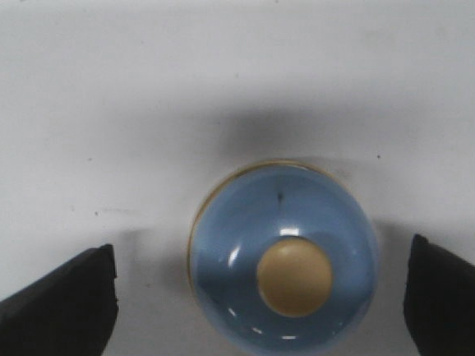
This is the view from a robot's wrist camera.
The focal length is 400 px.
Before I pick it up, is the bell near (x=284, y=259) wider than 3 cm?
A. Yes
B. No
A
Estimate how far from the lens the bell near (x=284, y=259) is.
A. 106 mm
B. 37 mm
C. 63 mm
A
